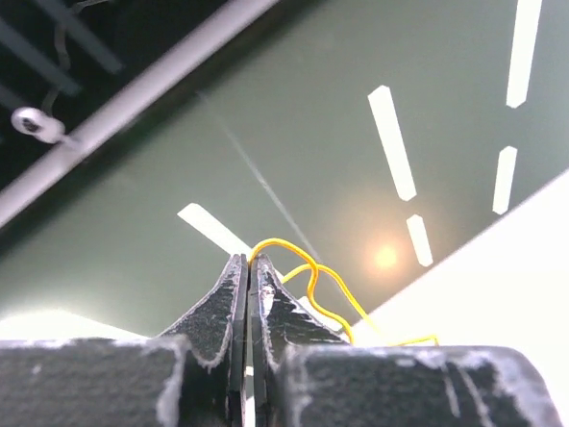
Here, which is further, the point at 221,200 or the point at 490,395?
the point at 221,200

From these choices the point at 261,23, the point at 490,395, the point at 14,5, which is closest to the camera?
the point at 490,395

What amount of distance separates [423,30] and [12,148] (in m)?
1.323

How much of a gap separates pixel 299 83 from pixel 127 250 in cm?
71.1

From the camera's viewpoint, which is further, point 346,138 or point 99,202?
point 99,202

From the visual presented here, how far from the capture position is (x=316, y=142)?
1163 mm

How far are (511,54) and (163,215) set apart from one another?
1050 millimetres

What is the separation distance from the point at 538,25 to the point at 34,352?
1.418 metres

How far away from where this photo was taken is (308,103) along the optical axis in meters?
1.197

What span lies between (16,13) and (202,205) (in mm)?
739

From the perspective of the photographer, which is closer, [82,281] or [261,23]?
[82,281]

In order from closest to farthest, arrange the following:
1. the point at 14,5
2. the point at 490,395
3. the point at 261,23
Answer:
the point at 490,395 < the point at 14,5 < the point at 261,23

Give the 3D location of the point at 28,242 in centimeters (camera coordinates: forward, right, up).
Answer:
(130.3, -84.3, -9.6)

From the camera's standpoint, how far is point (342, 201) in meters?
1.126

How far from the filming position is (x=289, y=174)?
116.0 centimetres

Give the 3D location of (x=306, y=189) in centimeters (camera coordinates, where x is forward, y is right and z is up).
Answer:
(114.4, 5.7, 6.5)

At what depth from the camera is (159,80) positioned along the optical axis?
1301 millimetres

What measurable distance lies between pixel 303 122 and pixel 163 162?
0.443 metres

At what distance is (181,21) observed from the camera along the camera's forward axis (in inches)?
51.68

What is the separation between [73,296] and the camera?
3.937ft

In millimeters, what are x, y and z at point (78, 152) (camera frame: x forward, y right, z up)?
(1298, -670, 198)

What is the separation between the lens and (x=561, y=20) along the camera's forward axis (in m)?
1.136

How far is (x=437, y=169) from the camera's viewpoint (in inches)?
43.61
